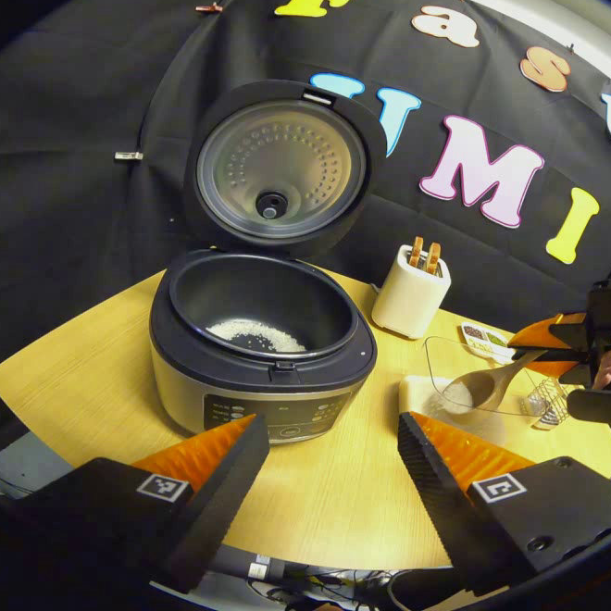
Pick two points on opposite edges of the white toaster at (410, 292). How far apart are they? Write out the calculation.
Physical span ≈ 12.6 cm
Opposite edges: (384, 281), (439, 305)
Span in the image = sqrt((439 - 384)^2 + (305 - 281)^2) = 60 px
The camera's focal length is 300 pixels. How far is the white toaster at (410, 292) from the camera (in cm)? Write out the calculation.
Depth = focal length * physical span / span in the image = 300 * 12.6 / 60 = 63.0 cm
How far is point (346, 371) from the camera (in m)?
0.248
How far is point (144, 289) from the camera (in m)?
0.477
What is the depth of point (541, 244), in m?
0.810
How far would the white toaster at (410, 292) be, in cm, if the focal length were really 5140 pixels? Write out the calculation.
Depth = focal length * physical span / span in the image = 5140 * 12.6 / 60 = 1079.4 cm
